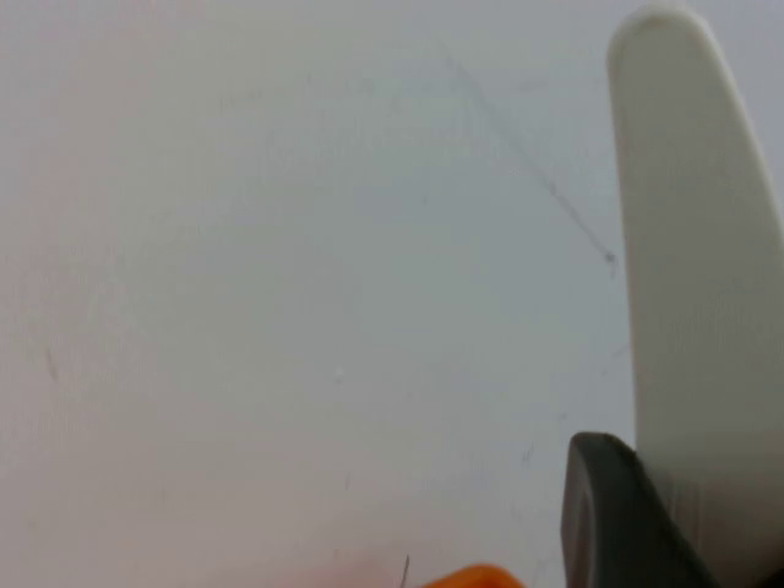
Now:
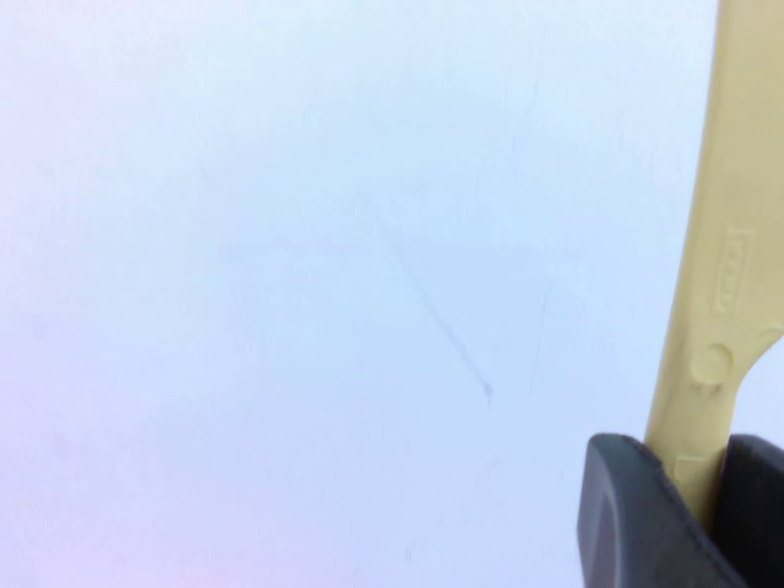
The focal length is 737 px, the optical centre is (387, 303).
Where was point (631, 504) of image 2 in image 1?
on the gripper
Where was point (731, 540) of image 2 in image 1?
on the gripper
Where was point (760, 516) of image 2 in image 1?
on the gripper
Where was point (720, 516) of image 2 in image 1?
on the gripper
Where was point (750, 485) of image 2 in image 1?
on the gripper
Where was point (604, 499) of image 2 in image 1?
on the gripper
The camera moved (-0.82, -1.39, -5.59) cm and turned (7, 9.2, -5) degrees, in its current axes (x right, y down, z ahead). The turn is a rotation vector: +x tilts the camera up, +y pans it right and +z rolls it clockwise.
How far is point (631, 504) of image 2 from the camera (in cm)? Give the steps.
In image 1: it moves with the camera, so can't triangulate
Depth by eye: about 8.8 cm
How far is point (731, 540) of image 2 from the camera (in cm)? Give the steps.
In image 1: it moves with the camera, so can't triangulate
Depth by eye: about 10.6 cm
